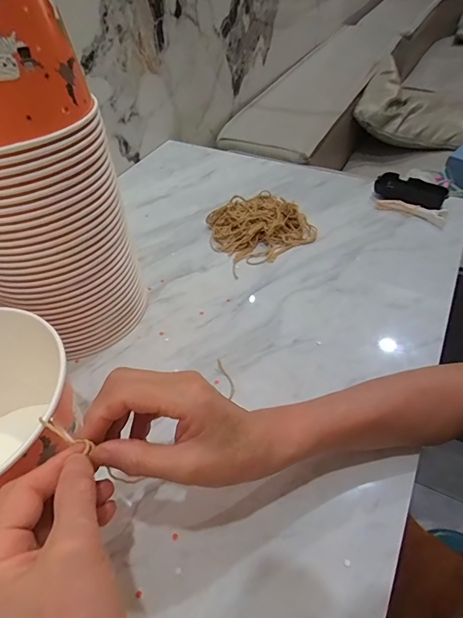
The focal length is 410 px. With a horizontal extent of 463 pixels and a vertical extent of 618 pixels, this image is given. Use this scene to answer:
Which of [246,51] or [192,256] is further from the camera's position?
[246,51]

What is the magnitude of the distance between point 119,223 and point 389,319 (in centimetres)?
33.8

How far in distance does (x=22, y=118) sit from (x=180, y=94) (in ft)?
2.11

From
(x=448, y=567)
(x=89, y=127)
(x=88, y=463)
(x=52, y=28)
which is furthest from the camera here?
(x=448, y=567)

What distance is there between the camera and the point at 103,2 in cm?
63.8

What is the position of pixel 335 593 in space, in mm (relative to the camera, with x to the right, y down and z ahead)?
(80, 218, 315)

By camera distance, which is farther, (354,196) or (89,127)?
(354,196)

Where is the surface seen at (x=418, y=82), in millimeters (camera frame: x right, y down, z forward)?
(795, -962, 1744)

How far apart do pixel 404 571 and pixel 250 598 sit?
26.4 cm

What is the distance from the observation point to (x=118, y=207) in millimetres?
427

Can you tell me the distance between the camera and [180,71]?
851mm

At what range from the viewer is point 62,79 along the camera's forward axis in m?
0.32

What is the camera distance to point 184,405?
26.0 centimetres

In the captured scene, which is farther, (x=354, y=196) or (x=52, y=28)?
(x=354, y=196)

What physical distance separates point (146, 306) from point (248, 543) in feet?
0.99

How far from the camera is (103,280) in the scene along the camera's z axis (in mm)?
452

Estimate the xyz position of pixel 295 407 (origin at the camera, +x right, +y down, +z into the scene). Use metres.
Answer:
(0.053, 0.082, 0.340)

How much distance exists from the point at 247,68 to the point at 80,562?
1.19m

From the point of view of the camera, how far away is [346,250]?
59.5cm

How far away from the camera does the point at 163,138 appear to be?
87.9cm

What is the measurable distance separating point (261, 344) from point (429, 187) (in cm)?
40.0

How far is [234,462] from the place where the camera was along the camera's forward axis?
0.898 ft

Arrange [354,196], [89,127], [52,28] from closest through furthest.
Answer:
[52,28]
[89,127]
[354,196]
